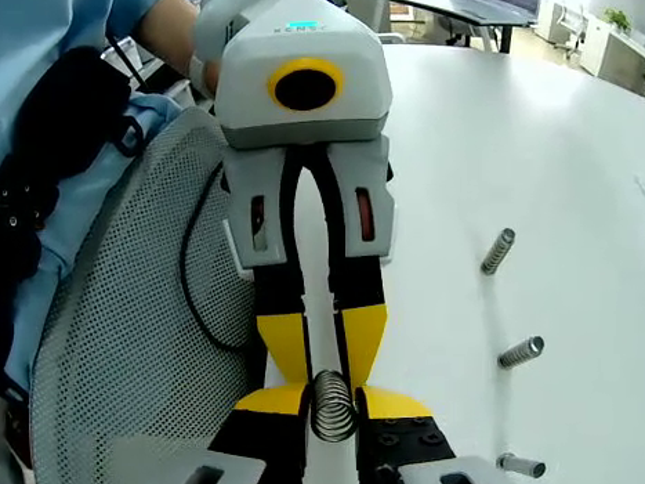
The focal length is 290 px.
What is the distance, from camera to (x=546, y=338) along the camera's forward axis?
0.197 metres

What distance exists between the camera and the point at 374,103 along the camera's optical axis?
10.5cm

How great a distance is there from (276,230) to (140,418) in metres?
0.183

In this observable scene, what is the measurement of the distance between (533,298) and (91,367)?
0.374m

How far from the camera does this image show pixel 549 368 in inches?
7.16

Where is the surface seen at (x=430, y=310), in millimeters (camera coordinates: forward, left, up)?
(236, -93, -59)

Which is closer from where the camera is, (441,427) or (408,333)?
(441,427)

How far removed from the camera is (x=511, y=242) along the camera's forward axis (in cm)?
19.9

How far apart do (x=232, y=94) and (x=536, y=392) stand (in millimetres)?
293

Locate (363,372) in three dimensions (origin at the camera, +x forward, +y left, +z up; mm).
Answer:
(120, -18, -58)

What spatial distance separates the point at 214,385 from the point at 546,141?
53.2 cm

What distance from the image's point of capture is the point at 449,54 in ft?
1.717

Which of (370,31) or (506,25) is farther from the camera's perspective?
(506,25)

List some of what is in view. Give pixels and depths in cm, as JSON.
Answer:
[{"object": "spring", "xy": [333, 410], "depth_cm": 9.7}]

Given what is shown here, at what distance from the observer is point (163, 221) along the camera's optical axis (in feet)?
0.740

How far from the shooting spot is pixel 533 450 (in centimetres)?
14.6

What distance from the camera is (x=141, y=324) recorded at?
19.2cm

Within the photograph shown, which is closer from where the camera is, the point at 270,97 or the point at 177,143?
the point at 270,97
